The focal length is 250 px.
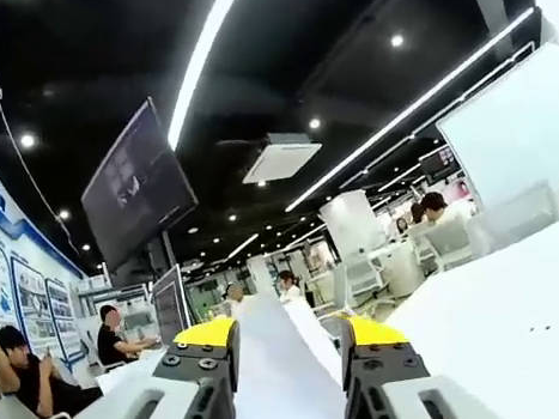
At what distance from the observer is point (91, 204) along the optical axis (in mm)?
817

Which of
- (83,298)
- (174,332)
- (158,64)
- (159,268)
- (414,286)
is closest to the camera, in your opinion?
(174,332)

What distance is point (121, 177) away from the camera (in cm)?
70.9

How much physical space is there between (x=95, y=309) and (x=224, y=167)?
420.1 cm

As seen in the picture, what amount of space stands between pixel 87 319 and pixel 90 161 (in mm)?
2827

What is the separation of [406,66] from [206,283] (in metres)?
5.316

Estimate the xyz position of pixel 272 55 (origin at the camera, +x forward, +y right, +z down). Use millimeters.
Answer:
(2315, -91, -1625)

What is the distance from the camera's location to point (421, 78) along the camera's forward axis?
317.6cm

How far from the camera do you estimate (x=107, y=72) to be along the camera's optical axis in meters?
1.681

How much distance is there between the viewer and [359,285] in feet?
10.861

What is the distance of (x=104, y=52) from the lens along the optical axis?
148.7cm

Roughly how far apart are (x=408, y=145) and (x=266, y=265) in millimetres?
4201

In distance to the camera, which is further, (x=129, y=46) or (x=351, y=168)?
(x=351, y=168)

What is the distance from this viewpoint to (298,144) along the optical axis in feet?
10.996

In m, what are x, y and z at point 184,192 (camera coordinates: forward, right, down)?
(0.621, -0.245, -0.045)

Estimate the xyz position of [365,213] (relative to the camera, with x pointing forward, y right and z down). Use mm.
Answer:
(5097, 1808, 89)

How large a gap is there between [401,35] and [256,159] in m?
2.576

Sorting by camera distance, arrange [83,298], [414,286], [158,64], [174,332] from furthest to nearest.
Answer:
[83,298] > [414,286] > [158,64] > [174,332]

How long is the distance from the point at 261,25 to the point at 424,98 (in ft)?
9.460

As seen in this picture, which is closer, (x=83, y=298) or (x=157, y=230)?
(x=157, y=230)

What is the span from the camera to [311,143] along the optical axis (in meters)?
3.514

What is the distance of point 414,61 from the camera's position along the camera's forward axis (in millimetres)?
2802
